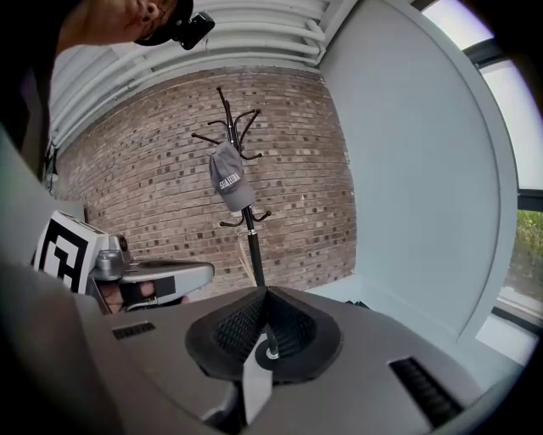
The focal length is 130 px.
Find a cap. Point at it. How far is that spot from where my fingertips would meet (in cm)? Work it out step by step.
Where the fingertips would meet: pixel (261, 283), depth ≈ 10.7 cm
Cap: pixel (229, 180), depth ≈ 44.7 cm
Forward = object depth − fingertip depth = 44.7 − 10.7 = 34.0 cm
Right of the fingertips ≈ -14.1 cm
Down from the fingertips ≈ -20.7 cm
Straight-line distance = √(forward² + right² + down²) = √(34.0² + (-14.1)² + (-20.7)²) = 42.2 cm
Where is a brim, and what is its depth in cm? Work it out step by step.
Location: (242, 197)
Opposite edges: (227, 204), (251, 188)
Apparent size = √((251 − 227)² + (204 − 188)²) = 29 px
Actual size ≈ 11.8 cm
Depth = focal length × actual size / apparent size = 130 × 11.8 / 29 = 52.9 cm
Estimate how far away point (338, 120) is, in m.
0.97
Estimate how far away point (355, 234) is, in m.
1.10
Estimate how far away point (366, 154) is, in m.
0.83
